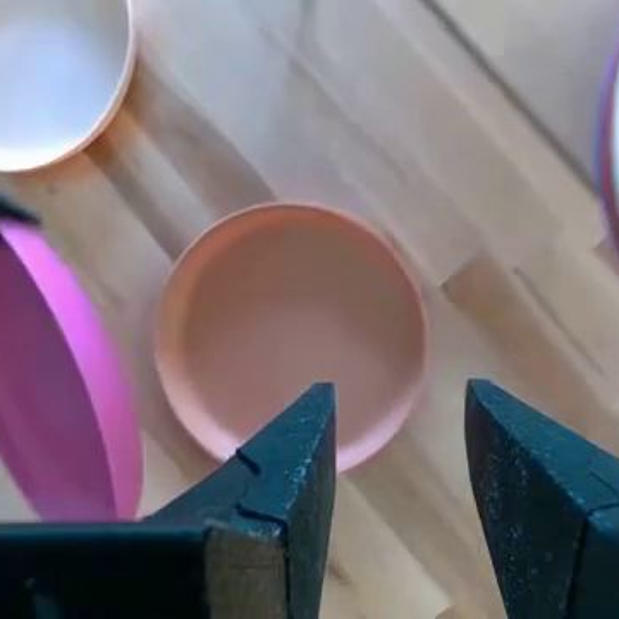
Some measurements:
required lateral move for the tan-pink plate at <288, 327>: left
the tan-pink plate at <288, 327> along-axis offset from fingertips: 26.5 centimeters
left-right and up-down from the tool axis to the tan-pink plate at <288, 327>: 5.3 centimeters to the left and 9.2 centimeters down
